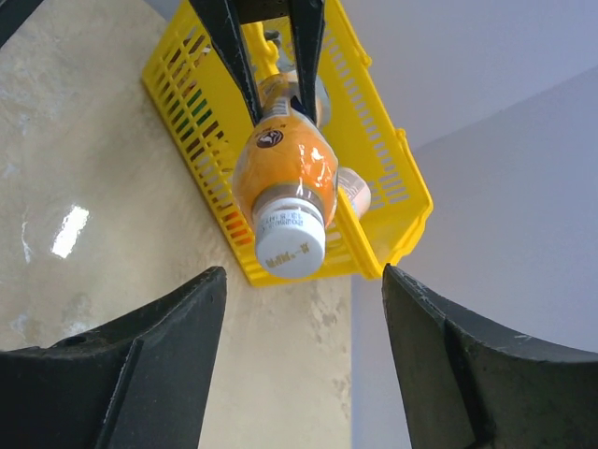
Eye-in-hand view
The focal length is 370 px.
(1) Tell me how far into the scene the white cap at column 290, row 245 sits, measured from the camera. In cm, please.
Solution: 15.8 cm
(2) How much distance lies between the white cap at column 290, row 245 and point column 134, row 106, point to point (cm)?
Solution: 48.4 cm
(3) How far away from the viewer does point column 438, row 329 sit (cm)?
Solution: 8.6 cm
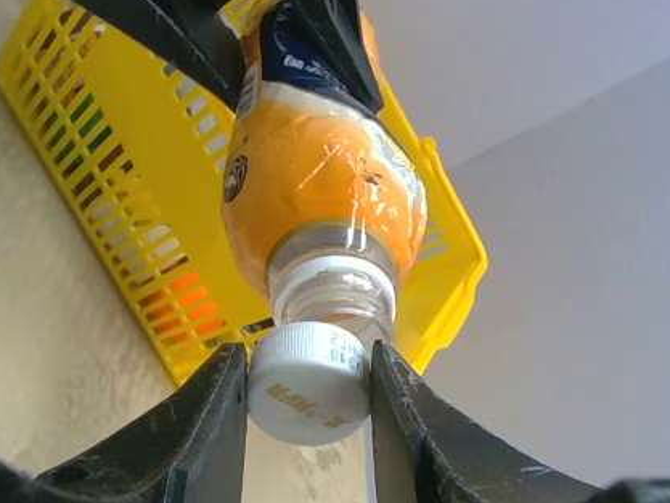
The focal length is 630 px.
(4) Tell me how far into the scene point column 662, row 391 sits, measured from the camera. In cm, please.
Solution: 63.1 cm
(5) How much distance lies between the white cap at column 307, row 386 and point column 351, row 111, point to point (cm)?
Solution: 8.7 cm
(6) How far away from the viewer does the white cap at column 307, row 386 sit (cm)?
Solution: 13.4 cm
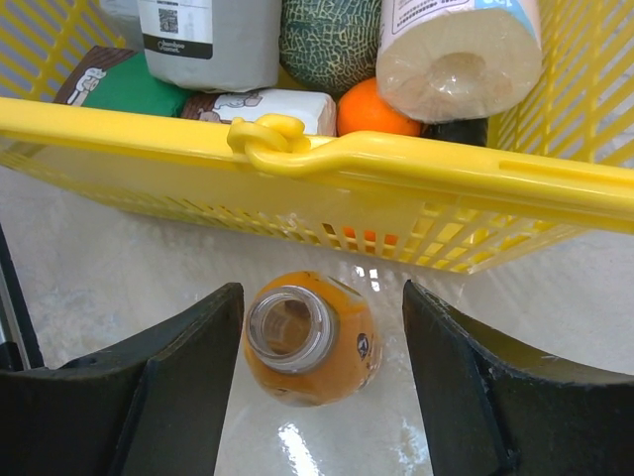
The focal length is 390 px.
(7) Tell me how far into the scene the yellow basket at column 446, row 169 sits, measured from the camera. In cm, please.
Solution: 11.6 cm
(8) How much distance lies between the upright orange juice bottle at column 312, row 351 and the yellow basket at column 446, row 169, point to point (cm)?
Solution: 7.8 cm
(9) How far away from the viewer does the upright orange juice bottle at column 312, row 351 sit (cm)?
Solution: 14.2 cm
